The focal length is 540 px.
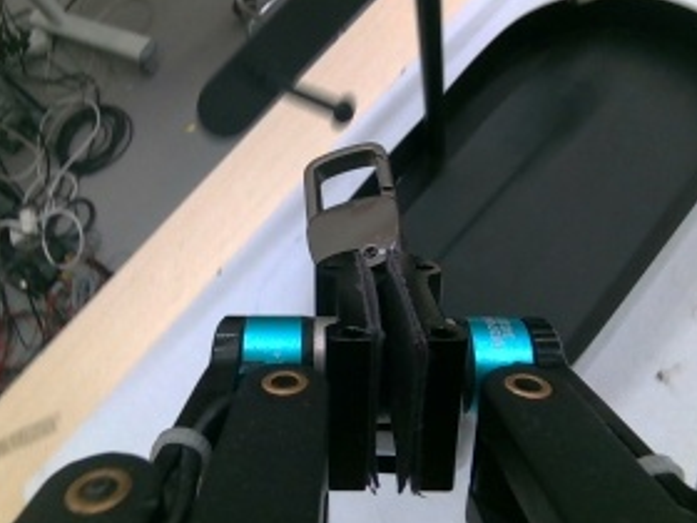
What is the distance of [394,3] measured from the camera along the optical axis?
0.462 metres

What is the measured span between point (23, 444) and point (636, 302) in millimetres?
412

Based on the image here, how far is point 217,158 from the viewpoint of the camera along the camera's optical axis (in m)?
1.257

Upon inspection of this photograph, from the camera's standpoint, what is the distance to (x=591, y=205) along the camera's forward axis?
325 millimetres

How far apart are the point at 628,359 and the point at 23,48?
1.837 meters

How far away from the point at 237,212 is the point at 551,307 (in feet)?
0.751

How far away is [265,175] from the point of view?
1.355 feet

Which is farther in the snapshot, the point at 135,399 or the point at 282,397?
the point at 135,399

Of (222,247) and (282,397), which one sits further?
(222,247)

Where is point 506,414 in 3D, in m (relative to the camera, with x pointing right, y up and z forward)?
(0.019, -0.019, 0.067)

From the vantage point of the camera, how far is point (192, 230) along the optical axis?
40.9cm

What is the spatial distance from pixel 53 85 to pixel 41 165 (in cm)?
29.2

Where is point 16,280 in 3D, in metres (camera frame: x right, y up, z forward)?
(-0.780, -0.044, 1.224)

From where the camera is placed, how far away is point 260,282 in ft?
1.172

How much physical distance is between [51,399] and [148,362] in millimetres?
96

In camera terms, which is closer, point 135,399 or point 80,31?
point 135,399

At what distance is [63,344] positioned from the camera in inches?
15.69

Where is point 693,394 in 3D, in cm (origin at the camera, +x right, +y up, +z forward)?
(17.1, -6.6, 27.4)

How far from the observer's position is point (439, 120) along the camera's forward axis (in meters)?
0.327

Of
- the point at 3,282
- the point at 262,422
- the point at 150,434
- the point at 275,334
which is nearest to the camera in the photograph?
the point at 262,422

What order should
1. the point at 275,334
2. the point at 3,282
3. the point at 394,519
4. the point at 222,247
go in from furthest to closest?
the point at 3,282 → the point at 222,247 → the point at 394,519 → the point at 275,334

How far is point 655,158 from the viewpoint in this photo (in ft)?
1.074

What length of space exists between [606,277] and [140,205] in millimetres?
1152
